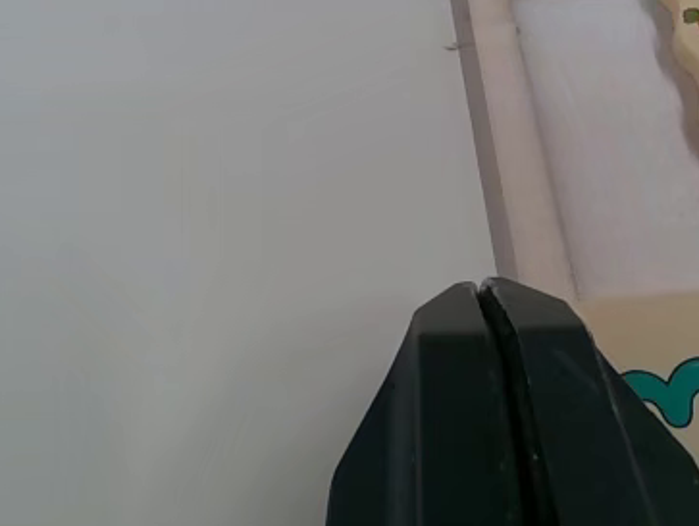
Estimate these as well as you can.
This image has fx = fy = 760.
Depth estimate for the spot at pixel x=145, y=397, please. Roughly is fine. 13 centimetres
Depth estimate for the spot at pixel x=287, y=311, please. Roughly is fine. 13 centimetres
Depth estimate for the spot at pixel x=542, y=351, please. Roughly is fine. 7 centimetres
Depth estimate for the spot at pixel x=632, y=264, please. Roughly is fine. 12 centimetres
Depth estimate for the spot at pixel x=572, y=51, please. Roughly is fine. 14 centimetres
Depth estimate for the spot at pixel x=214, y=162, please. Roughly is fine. 15 centimetres
